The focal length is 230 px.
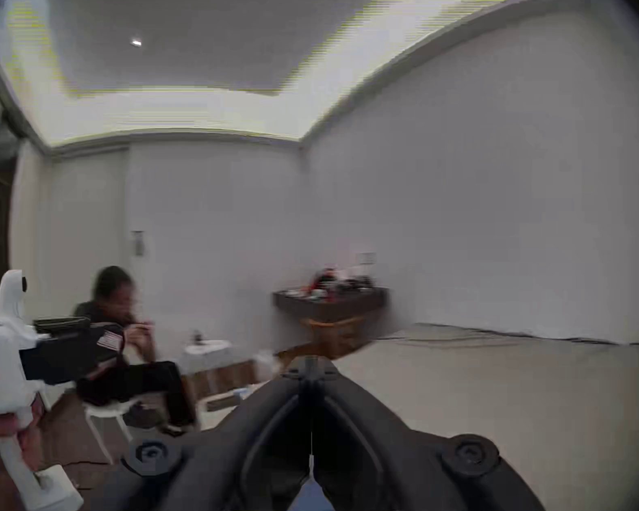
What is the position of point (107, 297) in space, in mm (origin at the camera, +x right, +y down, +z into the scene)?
(-859, 163, 667)

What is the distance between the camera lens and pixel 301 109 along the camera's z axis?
2.084 m

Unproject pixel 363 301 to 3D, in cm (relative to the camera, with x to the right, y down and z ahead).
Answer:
(32.0, 33.4, 164.3)

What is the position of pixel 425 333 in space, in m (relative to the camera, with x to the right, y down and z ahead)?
(0.672, 0.483, 1.306)

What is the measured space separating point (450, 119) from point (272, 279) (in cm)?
202.0

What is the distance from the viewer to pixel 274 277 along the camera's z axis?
2260 mm

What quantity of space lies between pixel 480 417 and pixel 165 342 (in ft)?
7.300

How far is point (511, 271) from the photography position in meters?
0.980

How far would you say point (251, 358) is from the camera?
6.778 ft

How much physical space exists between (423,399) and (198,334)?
1.676 m

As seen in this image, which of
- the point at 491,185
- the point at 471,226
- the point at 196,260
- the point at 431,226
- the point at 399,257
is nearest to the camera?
the point at 491,185

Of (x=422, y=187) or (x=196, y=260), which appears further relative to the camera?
(x=196, y=260)

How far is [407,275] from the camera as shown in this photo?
1604 millimetres

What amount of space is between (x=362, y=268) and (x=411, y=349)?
3.203 feet

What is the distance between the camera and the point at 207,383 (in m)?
1.577

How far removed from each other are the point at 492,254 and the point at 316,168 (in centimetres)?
191.0

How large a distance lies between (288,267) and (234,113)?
1.706 meters

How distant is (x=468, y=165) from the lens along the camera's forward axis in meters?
1.128

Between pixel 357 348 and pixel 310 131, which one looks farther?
pixel 310 131

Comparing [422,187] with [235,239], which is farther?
[235,239]

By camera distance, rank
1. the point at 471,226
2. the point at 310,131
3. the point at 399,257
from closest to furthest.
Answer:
1. the point at 471,226
2. the point at 399,257
3. the point at 310,131

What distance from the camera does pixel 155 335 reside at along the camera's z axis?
1611 millimetres

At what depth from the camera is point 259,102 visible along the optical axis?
1930mm
